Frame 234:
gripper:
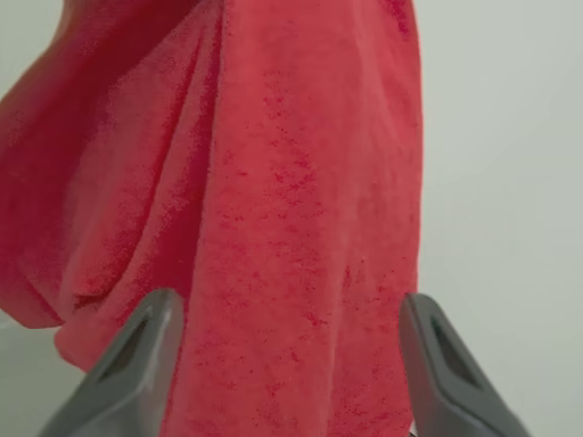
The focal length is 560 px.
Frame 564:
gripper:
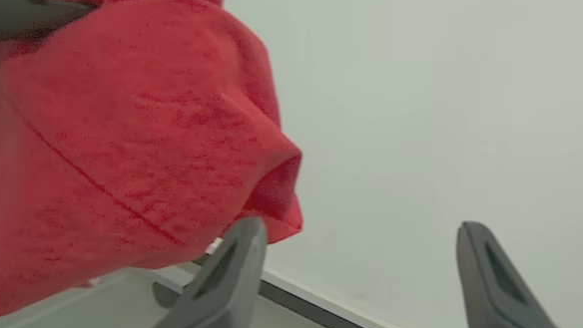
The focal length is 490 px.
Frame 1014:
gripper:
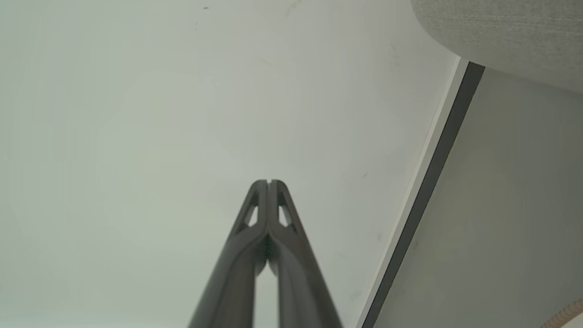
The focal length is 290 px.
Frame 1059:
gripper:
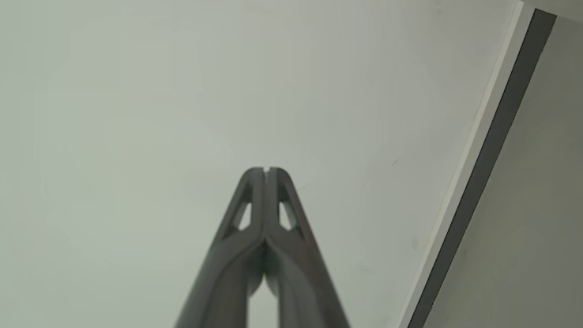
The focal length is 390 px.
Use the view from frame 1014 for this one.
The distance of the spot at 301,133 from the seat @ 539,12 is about 20 inches.
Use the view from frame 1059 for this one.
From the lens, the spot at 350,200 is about 31 inches away.
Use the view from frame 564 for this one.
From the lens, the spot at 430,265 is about 24 inches away.
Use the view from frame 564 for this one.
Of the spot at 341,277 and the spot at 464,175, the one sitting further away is the spot at 341,277.
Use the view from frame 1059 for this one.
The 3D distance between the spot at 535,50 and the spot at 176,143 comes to 25 inches.
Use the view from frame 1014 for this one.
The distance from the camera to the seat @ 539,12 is 8 inches.
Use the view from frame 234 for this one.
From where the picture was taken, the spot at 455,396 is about 3 inches away.
